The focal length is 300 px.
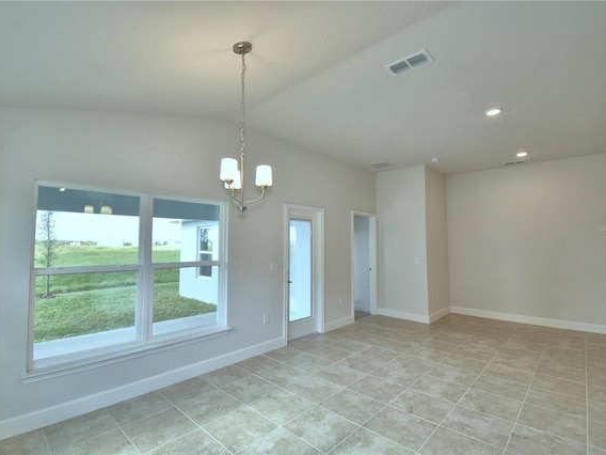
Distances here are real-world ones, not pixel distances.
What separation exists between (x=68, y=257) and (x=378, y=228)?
5.29 m

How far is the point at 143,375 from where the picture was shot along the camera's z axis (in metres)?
2.98

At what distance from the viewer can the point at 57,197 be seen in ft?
8.65

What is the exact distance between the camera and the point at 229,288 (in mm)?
3755

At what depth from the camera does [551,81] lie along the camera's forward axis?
112 inches

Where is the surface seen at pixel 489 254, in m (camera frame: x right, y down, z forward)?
(3.74, 0.55, 6.21)

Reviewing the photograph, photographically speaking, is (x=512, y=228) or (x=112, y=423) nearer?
(x=112, y=423)

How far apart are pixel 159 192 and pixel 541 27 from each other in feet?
11.5

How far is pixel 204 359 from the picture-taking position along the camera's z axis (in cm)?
346

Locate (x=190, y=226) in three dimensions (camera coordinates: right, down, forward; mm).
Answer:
(-1344, -6, 3549)

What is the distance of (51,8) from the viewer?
148 centimetres

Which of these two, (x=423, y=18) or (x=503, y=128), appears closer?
(x=423, y=18)

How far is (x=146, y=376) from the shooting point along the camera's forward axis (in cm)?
300

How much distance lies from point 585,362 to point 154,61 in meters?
5.66

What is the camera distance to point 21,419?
7.63 feet

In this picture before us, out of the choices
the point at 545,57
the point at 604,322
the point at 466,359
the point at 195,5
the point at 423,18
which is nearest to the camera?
the point at 195,5

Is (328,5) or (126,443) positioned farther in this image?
(126,443)

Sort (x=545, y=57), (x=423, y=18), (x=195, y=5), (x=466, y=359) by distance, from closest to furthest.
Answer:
(x=195, y=5) → (x=423, y=18) → (x=545, y=57) → (x=466, y=359)

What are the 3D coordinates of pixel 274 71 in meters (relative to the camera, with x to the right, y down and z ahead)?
(-0.25, -1.33, 2.56)

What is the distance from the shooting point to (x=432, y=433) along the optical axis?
2.40 meters

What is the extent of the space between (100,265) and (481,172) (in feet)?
22.1

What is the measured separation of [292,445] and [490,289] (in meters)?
5.51

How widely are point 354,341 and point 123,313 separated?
126 inches
